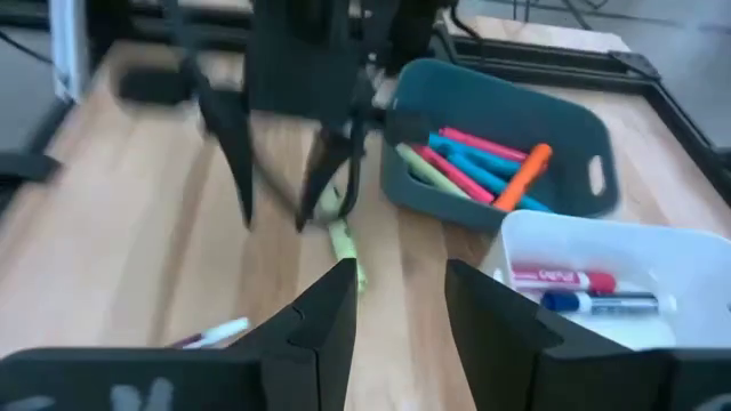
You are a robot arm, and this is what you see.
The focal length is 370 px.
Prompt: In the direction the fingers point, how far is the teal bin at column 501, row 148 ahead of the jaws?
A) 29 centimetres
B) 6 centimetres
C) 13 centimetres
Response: A

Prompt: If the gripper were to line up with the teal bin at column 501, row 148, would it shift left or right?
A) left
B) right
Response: B

